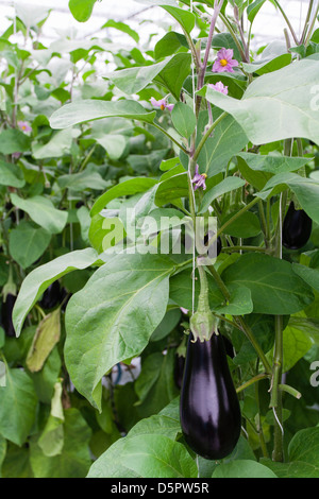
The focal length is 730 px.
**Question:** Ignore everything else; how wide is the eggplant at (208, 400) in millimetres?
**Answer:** 76mm

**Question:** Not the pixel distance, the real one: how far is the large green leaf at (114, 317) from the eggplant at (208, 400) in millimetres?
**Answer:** 190mm

